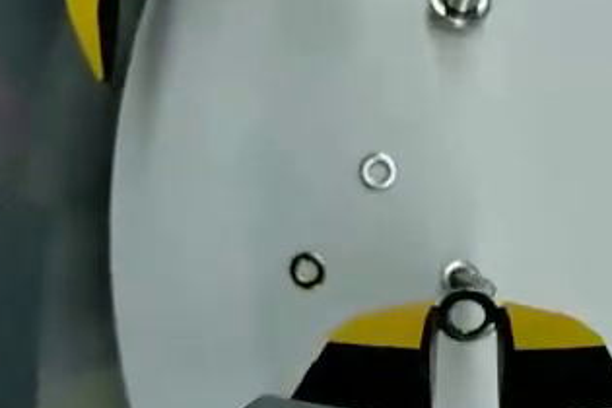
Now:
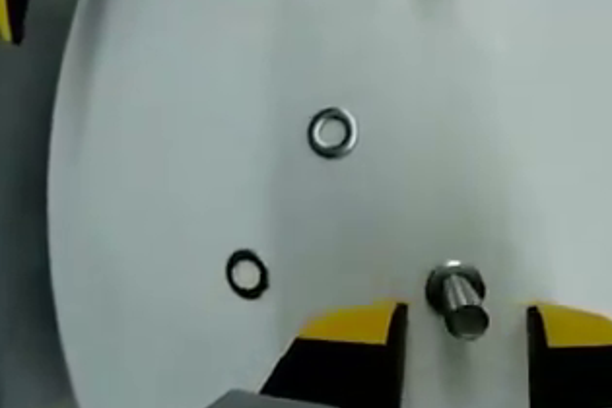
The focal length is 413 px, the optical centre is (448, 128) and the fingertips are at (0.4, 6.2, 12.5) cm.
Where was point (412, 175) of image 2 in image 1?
[434, 206]
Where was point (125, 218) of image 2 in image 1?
[192, 224]
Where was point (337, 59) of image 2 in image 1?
[379, 114]
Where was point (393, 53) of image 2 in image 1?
[424, 115]
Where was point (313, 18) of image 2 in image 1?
[362, 80]
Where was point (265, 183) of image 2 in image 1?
[322, 205]
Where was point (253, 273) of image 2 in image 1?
[312, 269]
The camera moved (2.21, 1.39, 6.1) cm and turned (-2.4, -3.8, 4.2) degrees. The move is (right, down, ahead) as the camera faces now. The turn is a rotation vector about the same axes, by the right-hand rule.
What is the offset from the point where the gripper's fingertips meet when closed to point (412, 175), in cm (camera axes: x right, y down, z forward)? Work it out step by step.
In image 1: (434, 206)
Lens distortion: small
With the camera's turn undone = (434, 206) rotated by (2.4, 3.8, -4.2) degrees = (466, 188)
Parallax in x = 466 − 412 = 54 px
Pixels from centre = 466 − 448 = 18 px
Depth = (focal length × move right − pixels from centre × move ahead) ÷ parallax = (413 × 2.21 − 18 × 6.1) ÷ 54 = (912.73 − 109.8) ÷ 54 = 802.93 ÷ 54 = 14.9 cm
Right of the camera = (x − centre x) × depth ÷ focal length = (412 − 448) × 14.9 ÷ 413 = -1.3 cm
Down from the camera = (y − centre y) × depth ÷ focal length = (175 − 128) × 14.9 ÷ 413 = 1.7 cm
From the fingertips = (right, down, depth) − fingertips = (-1.3, 1.7, 14.9) − (0.4, 6.2, 12.5) = (-1.7, -4.5, 2.4) cm
Between the fingers? no
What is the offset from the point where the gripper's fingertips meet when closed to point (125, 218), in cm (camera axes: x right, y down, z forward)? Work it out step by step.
In image 1: (192, 224)
Lens distortion: too large to triangulate
Depth ≈ 13.6 cm
Right of the camera ≈ -14.1 cm
Down from the camera ≈ 4.0 cm
From the fingertips = (right, down, depth) − fingertips = (-14.1, 4.0, 13.6) − (0.4, 6.2, 12.5) = (-14.5, -2.2, 1.1) cm
Between the fingers? no
